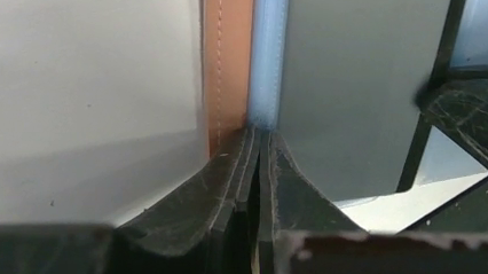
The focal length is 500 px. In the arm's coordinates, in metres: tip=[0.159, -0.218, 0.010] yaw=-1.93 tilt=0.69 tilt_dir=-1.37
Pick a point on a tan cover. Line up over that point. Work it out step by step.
Tan cover: at (225, 31)
Going straight down, the gripper lands at: (249, 127)
Error right in the picture ≈ -0.008 m
Error up in the picture ≈ 0.036 m
Picture right, in the arm's axes = (cos(yaw), sin(yaw)) = (cos(-1.93), sin(-1.93)) = (-0.352, -0.936)
Picture up, in the arm's axes = (-sin(yaw), cos(yaw)) = (0.936, -0.352)
Move = error right × picture right + error up × picture up = -0.008 × (-0.352, -0.936) + 0.036 × (0.936, -0.352) = (0.037, -0.005) m
Target = tip + move = (0.159, -0.218) + (0.037, -0.005) = (0.196, -0.223) m
Distance to move = √(0.037² + (-0.005)²) = 0.037 m
Lined up before moving (within 0.02 m)? 0.037 ≥ 0.02, so no
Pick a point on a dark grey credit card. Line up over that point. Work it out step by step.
Dark grey credit card: at (362, 77)
Going straight down, the gripper lands at: (249, 127)
Error right in the picture ≈ 0.030 m
Error up in the picture ≈ 0.016 m
Picture right, in the arm's axes = (cos(yaw), sin(yaw)) = (cos(-1.93), sin(-1.93)) = (-0.352, -0.936)
Picture up, in the arm's axes = (-sin(yaw), cos(yaw)) = (0.936, -0.352)
Move = error right × picture right + error up × picture up = 0.030 × (-0.352, -0.936) + 0.016 × (0.936, -0.352) = (0.004, -0.034) m
Target = tip + move = (0.159, -0.218) + (0.004, -0.034) = (0.163, -0.252) m
Distance to move = √(0.004² + (-0.034)²) = 0.034 m
Lined up before moving (within 0.02 m)? 0.034 ≥ 0.02, so no
